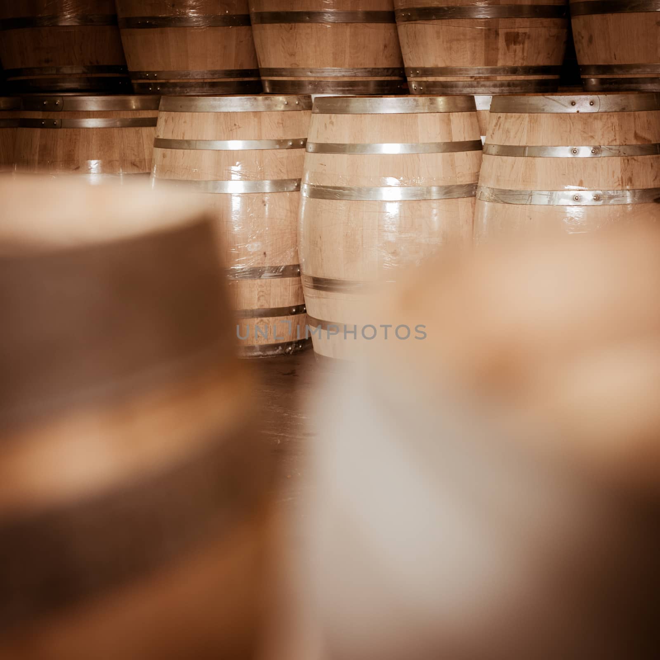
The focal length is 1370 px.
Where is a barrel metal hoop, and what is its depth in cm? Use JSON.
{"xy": [394, 148], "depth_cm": 486.3}
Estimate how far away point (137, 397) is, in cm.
210.9
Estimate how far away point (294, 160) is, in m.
5.38
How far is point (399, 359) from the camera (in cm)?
271.3
